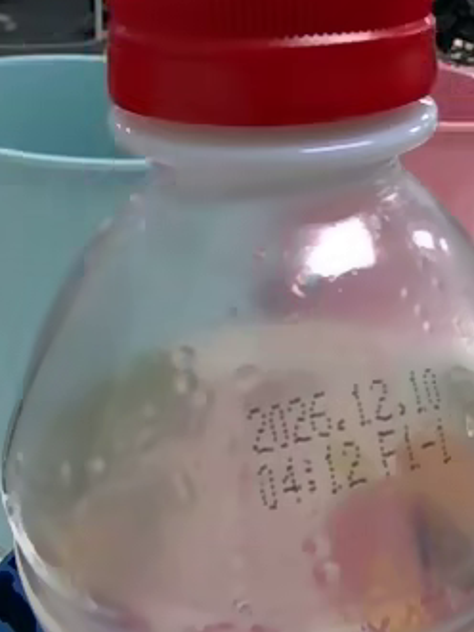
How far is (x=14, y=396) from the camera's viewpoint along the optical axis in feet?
1.072

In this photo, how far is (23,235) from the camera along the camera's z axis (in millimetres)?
282

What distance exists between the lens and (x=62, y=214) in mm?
275

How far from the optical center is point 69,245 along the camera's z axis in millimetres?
282

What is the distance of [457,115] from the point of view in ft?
1.532

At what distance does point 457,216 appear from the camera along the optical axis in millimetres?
385

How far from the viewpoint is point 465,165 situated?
14.37 inches

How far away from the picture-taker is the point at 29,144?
399 millimetres

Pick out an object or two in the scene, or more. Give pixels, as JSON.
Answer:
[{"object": "bottle", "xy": [289, 430]}]
